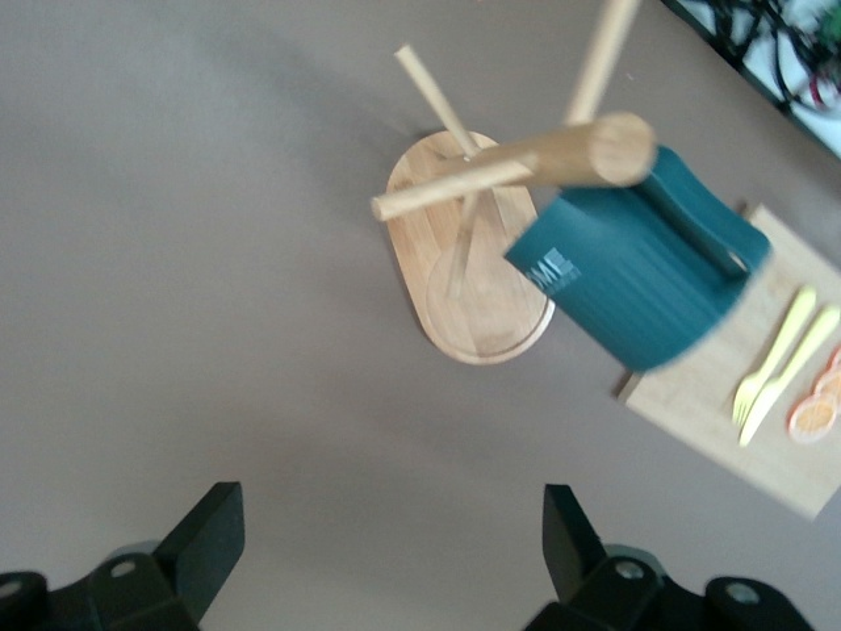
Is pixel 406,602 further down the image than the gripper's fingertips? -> Yes.
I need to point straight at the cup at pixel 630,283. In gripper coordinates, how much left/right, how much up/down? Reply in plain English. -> The sideways and vertical offset from the gripper's axis to the cup at pixel 630,283 is 0.106m to the right and 0.073m up.
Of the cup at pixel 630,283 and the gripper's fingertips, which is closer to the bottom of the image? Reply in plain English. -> The gripper's fingertips are nearer the bottom of the image than the cup at pixel 630,283.
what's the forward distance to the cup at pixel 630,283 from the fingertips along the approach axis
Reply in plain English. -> The fingertips would draw even with the cup at pixel 630,283 after a forward move of 0.079m.
